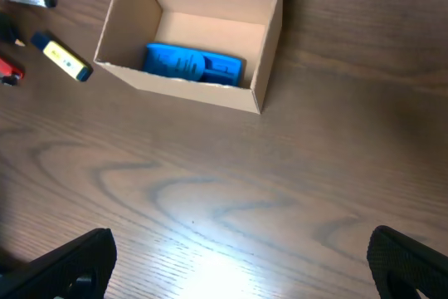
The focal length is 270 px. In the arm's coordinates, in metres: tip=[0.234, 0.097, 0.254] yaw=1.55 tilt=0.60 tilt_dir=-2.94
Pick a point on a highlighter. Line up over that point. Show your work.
Highlighter: pixel (76, 69)
Going straight down, the gripper lands at: (269, 205)
Error right in the image ≈ -0.289 m
Error up in the image ≈ 0.197 m
Image right, in the arm's axes = (cos(yaw), sin(yaw)) = (cos(1.55), sin(1.55)) = (0.021, 1.000)
Image up, in the arm's axes = (-sin(yaw), cos(yaw)) = (-1.000, 0.021)
Move = error right × image right + error up × image up = -0.289 × (0.021, 1.000) + 0.197 × (-1.000, 0.021) = (-0.203, -0.285) m
Target = tip + move = (0.234, 0.097) + (-0.203, -0.285) = (0.031, -0.188) m
Length of the move = √((-0.203)² + (-0.285)²) = 0.350 m
Lined up before moving (within 0.02 m)? 0.350 ≥ 0.02, so no
